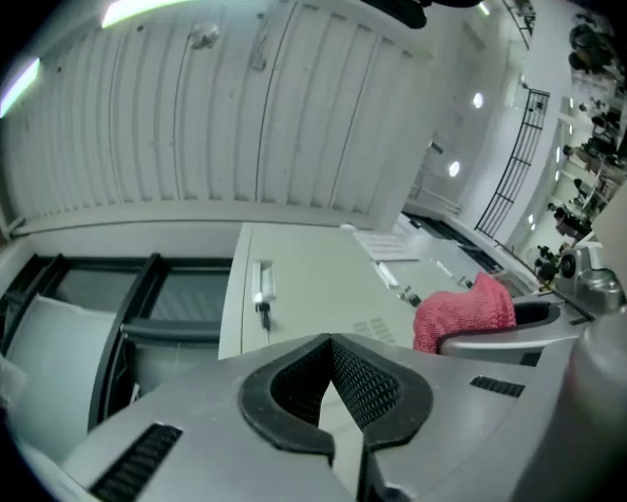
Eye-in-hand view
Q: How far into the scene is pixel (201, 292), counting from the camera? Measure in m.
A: Maybe 1.179 m.
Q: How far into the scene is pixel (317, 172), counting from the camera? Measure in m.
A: Maybe 1.397 m.
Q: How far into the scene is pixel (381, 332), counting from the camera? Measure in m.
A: Maybe 0.242 m.
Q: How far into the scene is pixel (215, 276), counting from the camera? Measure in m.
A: Maybe 1.339 m.
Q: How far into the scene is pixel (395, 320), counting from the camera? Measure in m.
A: Maybe 0.265 m.
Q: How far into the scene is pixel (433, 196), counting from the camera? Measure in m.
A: Maybe 4.246 m.
